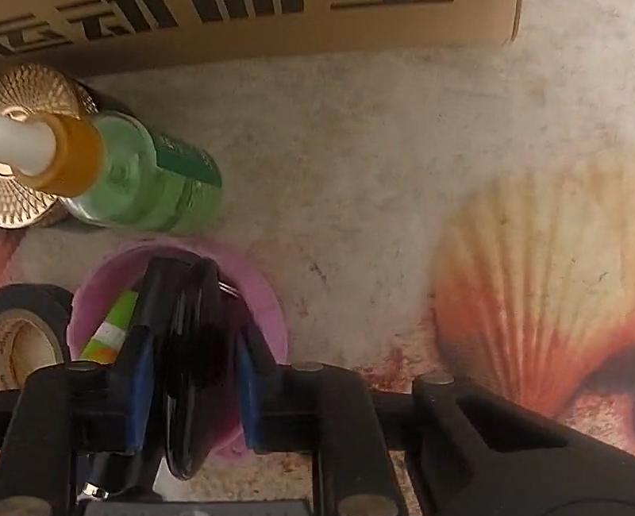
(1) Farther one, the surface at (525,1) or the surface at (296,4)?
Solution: The surface at (525,1).
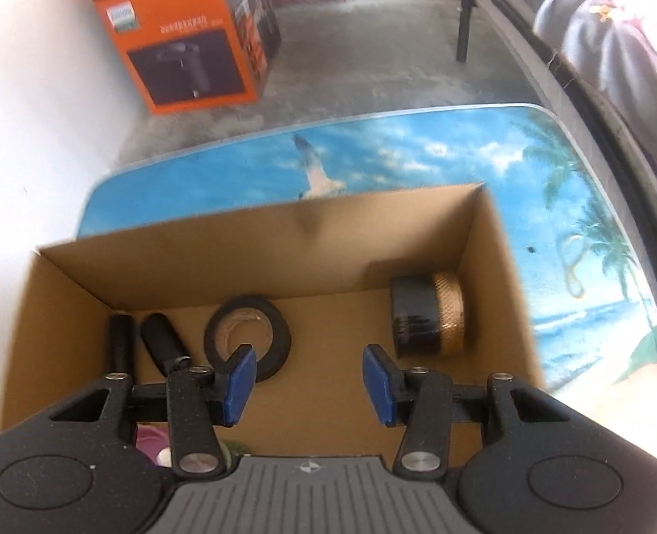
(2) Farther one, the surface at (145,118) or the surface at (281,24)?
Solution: The surface at (281,24).
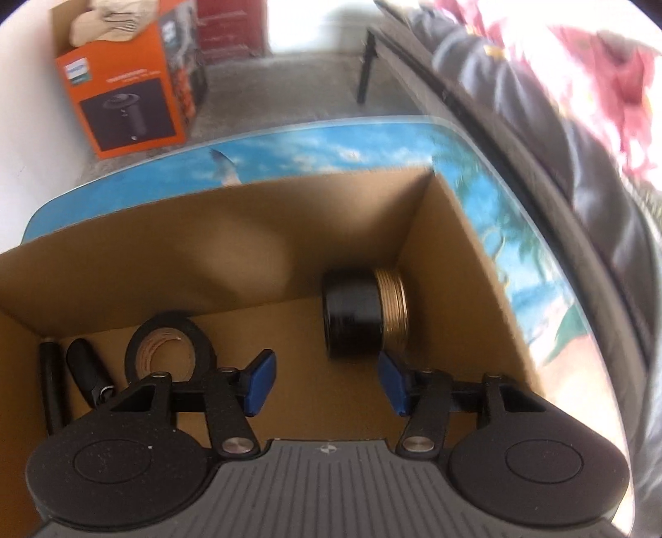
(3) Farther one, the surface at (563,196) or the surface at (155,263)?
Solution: The surface at (563,196).
